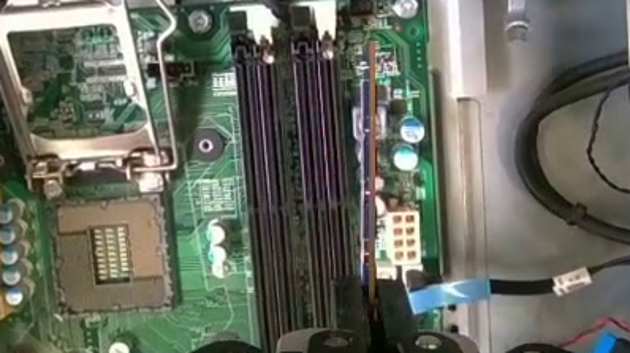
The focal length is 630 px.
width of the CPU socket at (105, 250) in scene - 3.9cm
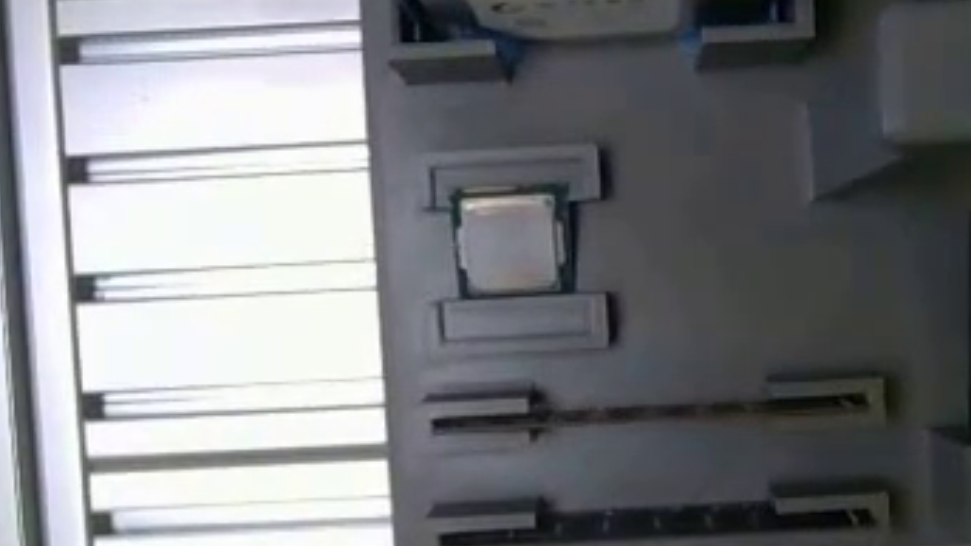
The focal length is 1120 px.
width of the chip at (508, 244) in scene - 3.5cm
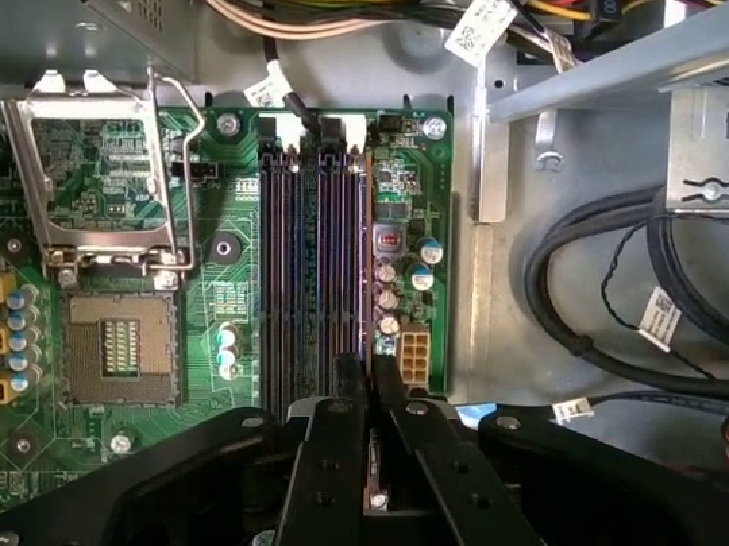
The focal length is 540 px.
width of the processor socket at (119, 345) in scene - 4.0cm
